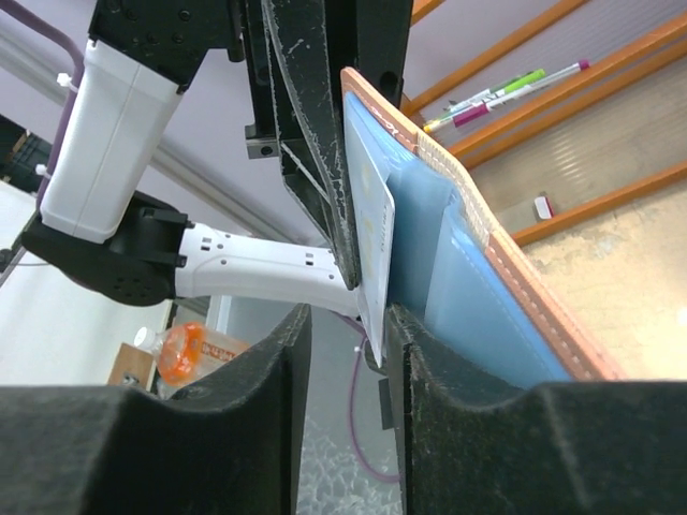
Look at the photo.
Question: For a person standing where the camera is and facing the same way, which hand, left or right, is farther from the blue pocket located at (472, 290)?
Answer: Left.

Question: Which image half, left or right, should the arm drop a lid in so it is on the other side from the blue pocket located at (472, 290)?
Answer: Left.

